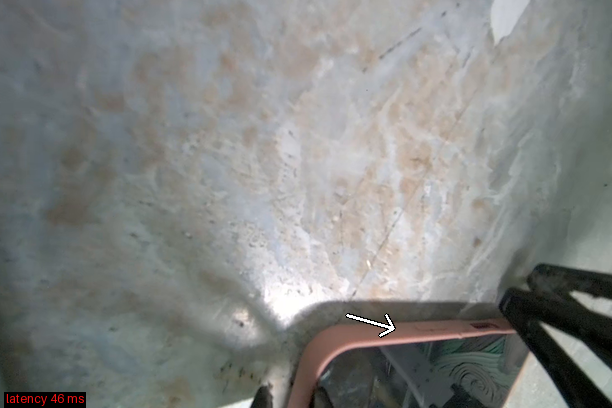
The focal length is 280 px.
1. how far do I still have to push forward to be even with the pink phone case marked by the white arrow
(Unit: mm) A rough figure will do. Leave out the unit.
22
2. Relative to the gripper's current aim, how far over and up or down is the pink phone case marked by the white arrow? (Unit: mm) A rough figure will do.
right: 42, up: 9
